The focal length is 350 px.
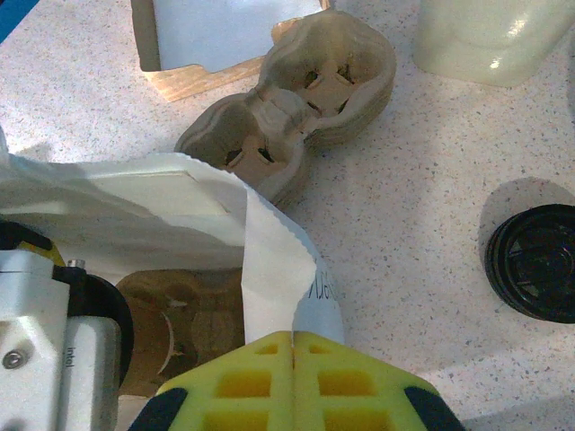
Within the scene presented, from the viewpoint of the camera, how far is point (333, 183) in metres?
0.358

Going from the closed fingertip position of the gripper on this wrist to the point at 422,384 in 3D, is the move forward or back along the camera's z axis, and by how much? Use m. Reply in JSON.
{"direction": "back", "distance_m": 0.029}

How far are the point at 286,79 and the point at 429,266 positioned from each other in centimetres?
21.7

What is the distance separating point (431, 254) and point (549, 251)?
0.293ft

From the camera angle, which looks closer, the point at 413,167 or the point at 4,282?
the point at 4,282

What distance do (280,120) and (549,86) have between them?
27.1 centimetres

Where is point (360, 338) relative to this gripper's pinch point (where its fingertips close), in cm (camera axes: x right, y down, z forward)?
(6.3, 7.2, 22.2)

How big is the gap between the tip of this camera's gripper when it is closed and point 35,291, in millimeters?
75

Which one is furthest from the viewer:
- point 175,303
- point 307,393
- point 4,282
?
point 175,303

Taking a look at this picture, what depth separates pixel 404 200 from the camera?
340 millimetres

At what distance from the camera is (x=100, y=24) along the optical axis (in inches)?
18.87

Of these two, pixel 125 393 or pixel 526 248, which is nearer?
pixel 125 393

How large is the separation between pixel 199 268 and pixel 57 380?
20.5cm

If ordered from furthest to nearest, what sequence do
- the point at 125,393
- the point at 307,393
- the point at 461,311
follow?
the point at 461,311, the point at 125,393, the point at 307,393

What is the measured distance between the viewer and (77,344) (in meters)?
0.105

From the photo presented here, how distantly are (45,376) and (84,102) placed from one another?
1.458 ft

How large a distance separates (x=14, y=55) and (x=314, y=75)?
1.476ft

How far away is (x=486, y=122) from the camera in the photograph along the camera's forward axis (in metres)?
0.344

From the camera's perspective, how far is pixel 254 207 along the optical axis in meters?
0.110

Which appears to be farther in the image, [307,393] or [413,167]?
[413,167]

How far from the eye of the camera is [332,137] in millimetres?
306

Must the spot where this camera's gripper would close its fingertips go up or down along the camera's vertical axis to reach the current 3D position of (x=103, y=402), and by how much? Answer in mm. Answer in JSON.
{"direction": "down", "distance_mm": 22}

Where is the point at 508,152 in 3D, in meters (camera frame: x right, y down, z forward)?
(0.210, -0.064, 0.333)

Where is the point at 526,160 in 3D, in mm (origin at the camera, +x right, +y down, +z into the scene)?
(224, -56, 328)

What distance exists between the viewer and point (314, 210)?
354 mm

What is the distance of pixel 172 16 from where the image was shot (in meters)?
0.447

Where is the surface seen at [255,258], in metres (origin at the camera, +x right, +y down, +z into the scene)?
(-0.010, 0.012, 0.111)
